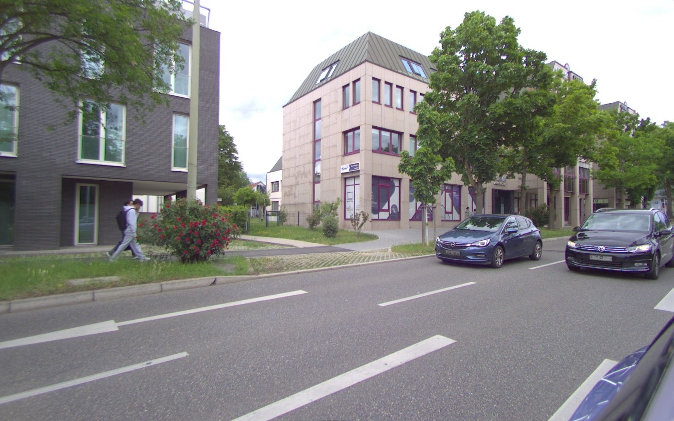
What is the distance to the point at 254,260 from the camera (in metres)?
9.78

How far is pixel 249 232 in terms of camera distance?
24963 mm

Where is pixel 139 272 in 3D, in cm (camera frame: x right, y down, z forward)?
(-389, 127, 705)

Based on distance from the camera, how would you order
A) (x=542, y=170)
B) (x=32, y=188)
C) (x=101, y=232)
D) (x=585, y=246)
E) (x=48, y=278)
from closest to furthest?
(x=48, y=278)
(x=585, y=246)
(x=32, y=188)
(x=101, y=232)
(x=542, y=170)

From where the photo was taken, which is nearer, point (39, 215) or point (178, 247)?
point (178, 247)

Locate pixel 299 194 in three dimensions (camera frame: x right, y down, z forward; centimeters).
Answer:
(-284, -97, 3032)

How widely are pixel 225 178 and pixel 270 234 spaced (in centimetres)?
4063

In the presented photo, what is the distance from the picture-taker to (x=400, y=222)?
83.8ft

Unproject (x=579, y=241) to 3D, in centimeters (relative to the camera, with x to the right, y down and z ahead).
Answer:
(643, 89, 910)

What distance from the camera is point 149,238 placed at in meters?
7.91

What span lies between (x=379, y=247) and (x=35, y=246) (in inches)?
533

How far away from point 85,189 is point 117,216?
1167 cm

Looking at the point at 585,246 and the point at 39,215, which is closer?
the point at 585,246

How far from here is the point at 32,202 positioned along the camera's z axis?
13332mm

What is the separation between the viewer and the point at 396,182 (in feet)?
83.5

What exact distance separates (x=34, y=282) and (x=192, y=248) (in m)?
2.81

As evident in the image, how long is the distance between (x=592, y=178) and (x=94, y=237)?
4522 cm

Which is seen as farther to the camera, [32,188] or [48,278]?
[32,188]

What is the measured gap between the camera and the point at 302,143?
3015cm

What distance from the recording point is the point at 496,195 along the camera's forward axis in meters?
32.1

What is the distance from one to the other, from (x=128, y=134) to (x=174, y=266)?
1059 centimetres

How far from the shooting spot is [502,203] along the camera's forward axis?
34.0 metres

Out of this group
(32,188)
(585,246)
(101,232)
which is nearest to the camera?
(585,246)
